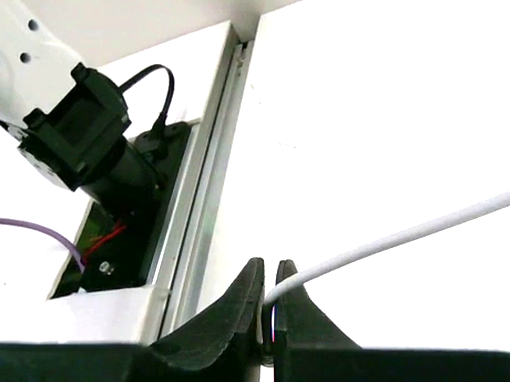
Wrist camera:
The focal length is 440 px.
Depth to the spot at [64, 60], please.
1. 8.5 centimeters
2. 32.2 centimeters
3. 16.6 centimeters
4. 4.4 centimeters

2

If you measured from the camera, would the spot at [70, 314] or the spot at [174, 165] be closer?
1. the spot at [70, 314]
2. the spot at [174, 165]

1

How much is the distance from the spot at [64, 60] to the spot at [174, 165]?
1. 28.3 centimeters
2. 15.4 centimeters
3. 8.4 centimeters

2

